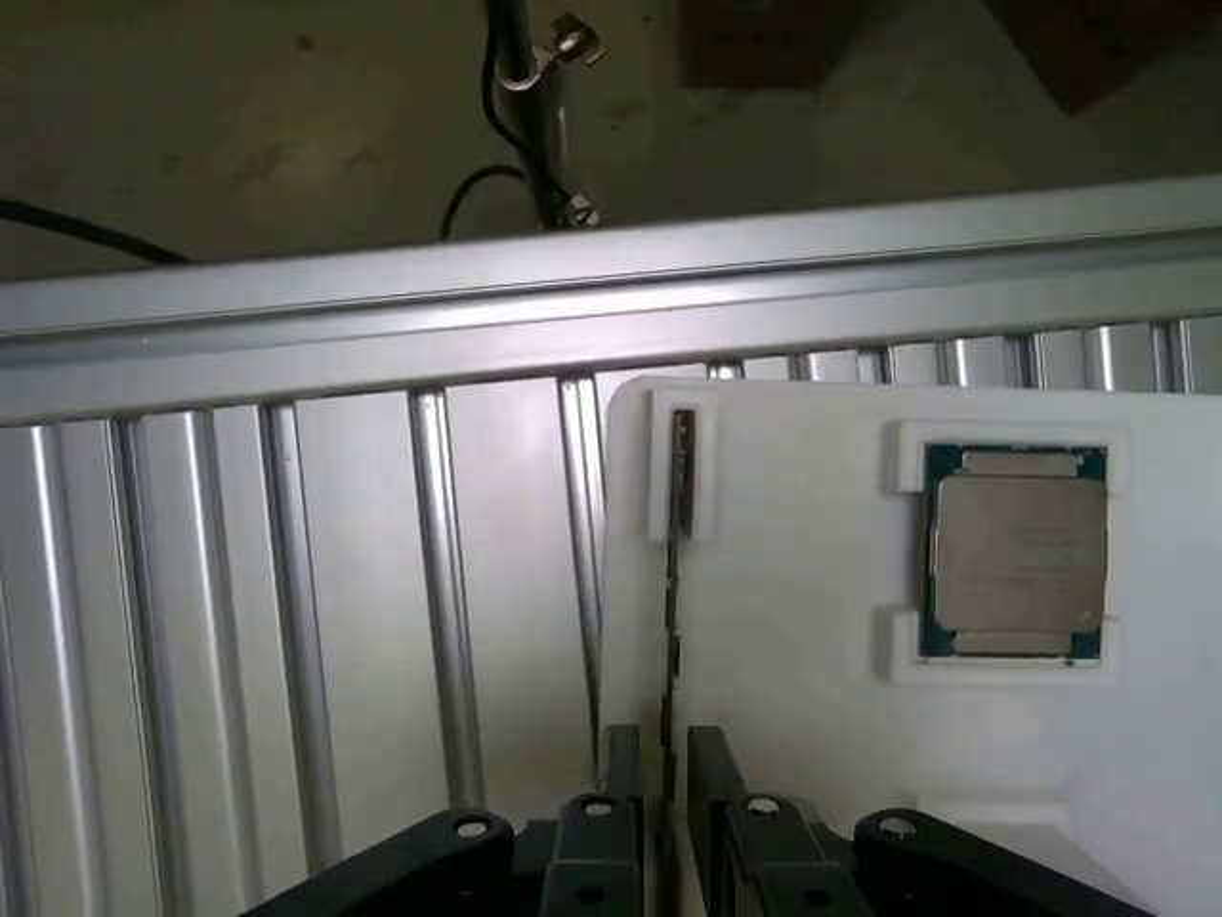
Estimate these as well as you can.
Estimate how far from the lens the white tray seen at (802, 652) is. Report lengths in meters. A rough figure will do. 0.19
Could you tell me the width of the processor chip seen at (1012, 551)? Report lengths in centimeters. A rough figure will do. 4
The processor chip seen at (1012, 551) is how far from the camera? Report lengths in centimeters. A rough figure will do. 18
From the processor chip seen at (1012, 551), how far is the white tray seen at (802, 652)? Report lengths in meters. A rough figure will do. 0.06
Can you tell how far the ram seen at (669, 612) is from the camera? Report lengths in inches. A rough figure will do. 8
